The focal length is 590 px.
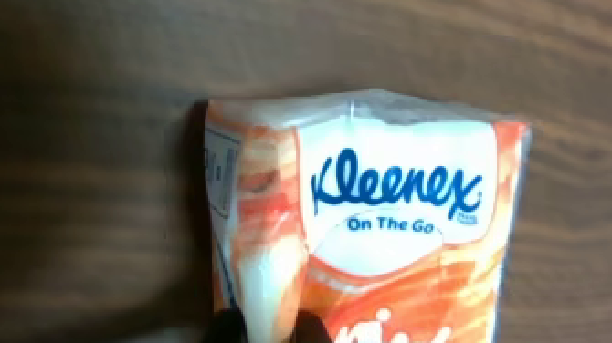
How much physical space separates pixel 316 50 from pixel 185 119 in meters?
0.026

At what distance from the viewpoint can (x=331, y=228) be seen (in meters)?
0.091

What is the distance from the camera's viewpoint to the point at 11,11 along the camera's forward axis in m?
0.082

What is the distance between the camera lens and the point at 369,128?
0.090 metres

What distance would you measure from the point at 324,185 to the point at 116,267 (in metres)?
0.038

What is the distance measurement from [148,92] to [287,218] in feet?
0.100

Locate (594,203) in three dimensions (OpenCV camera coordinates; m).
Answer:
(0.068, 0.007, 0.145)

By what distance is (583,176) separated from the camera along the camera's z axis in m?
0.141

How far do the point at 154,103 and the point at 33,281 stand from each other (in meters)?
0.034

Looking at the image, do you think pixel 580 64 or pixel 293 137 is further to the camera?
pixel 580 64

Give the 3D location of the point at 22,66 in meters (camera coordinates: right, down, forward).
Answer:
(-0.042, -0.015, 0.084)

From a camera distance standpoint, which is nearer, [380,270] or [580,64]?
[380,270]

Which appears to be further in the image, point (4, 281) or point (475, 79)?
point (475, 79)

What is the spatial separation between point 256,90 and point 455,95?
1.69 inches

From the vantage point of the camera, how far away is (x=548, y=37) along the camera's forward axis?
0.127 meters

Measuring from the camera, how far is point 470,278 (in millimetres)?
105

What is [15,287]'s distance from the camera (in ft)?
0.300

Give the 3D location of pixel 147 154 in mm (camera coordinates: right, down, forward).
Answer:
(-26, -3, 95)

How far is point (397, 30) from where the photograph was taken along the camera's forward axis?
0.110 metres

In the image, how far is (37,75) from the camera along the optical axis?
8.5 centimetres
